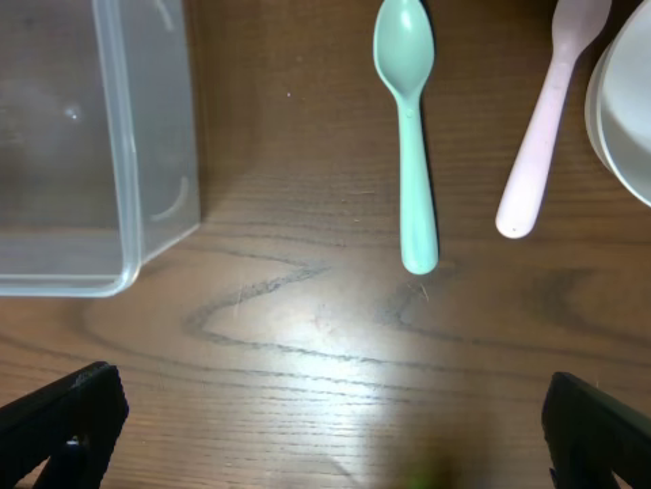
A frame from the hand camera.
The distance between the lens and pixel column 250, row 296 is 0.30 m.
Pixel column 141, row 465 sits 0.35 m from the camera.
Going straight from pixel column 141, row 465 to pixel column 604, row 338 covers 0.35 m.
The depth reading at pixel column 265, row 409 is 0.32 m.
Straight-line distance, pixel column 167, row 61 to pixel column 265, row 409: 0.24 m.
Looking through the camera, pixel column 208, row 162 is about 0.28 m away.
